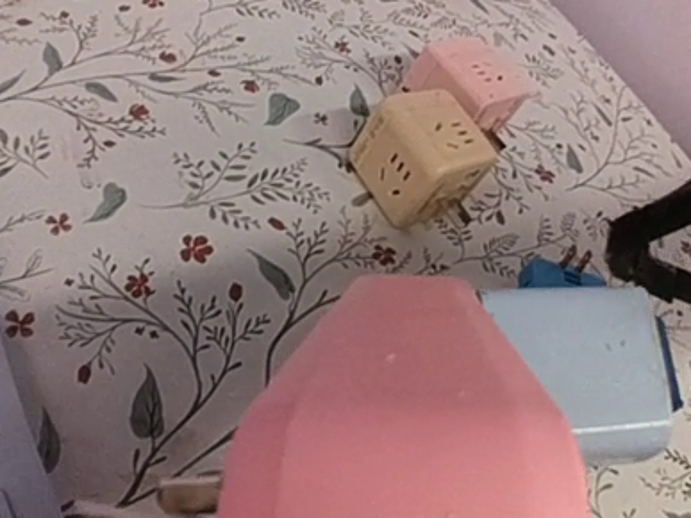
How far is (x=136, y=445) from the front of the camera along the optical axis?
0.756 ft

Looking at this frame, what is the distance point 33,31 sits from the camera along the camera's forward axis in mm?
323

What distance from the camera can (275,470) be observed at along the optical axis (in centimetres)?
5.3

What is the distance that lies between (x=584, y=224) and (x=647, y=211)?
0.272 metres

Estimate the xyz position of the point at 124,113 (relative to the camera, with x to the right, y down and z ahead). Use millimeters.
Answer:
(-125, -79, 319)

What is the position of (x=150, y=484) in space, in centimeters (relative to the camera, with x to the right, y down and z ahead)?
(-7.8, 9.0, 22.4)

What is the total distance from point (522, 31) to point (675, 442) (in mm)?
428

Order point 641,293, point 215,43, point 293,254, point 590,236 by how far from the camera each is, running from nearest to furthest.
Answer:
point 641,293, point 293,254, point 215,43, point 590,236

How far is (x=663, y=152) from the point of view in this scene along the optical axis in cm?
56.0

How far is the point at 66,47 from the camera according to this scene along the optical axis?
32.7cm

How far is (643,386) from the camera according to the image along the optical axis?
4.73 inches

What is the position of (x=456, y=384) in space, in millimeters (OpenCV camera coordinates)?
(11, 13, 62)

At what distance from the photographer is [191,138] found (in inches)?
12.91

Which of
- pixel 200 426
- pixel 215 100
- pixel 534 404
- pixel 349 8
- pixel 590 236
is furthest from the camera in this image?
pixel 349 8

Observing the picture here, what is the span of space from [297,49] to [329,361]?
1.229 ft

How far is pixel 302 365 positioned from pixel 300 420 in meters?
0.015

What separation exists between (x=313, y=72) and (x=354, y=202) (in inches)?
4.37

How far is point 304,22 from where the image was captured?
0.431 meters

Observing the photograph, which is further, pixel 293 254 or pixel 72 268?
pixel 293 254

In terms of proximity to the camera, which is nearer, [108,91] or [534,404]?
[534,404]

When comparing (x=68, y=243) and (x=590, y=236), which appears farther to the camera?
(x=590, y=236)

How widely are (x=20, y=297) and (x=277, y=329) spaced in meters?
0.120

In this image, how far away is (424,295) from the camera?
109mm
